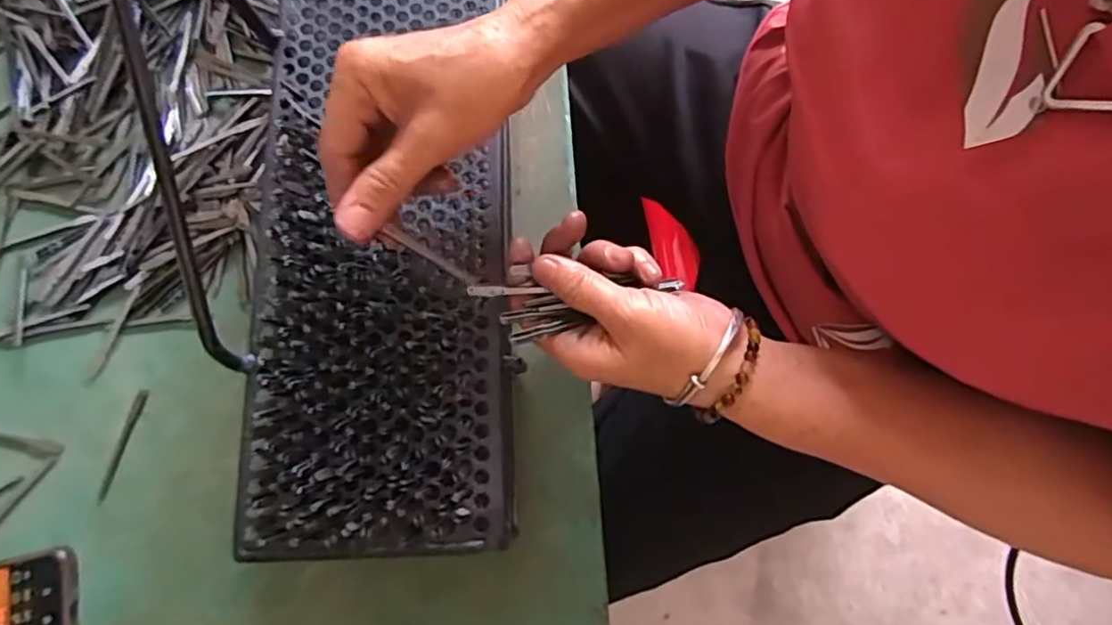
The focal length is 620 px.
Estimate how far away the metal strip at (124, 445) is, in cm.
40.3
